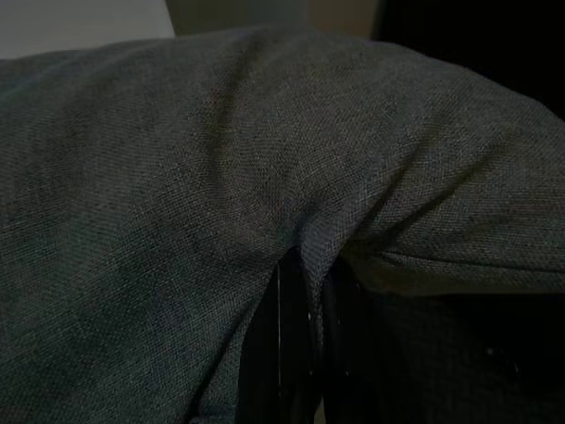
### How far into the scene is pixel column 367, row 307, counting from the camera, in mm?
78 mm or so.

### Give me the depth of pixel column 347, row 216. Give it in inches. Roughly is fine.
Approximately 3 in.

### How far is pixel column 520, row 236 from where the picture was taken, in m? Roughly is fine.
Maybe 0.09 m.

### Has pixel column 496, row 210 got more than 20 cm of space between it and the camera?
no

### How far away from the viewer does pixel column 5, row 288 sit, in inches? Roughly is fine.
It's roughly 3 in from the lens.

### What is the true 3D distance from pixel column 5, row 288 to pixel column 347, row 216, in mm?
Just about 80 mm.

